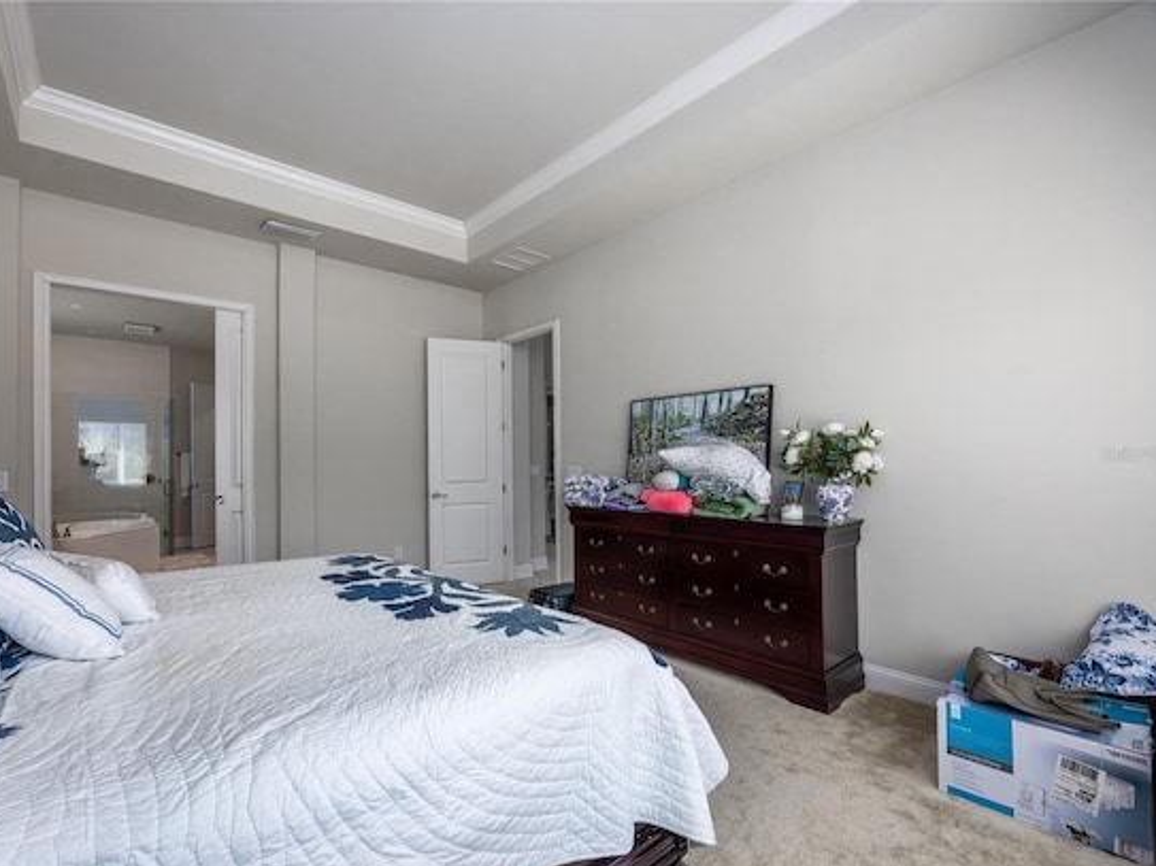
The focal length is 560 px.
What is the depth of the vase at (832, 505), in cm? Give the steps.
Edges: (835, 481), (835, 524)
Actual size: about 19.5 cm
Size in the image = 524 - 481 = 43 px
Distance from the camera = focal length * actual size / size in the image = 560 * 19.5 / 43 = 254.0 cm
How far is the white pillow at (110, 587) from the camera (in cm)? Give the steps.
Edges: (61, 551), (138, 624)
Actual size: about 30.2 cm
Size in the image = sqrt((138 - 61)^2 + (624 - 551)^2) = 106 px
Distance from the camera = focal length * actual size / size in the image = 560 * 30.2 / 106 = 159.5 cm
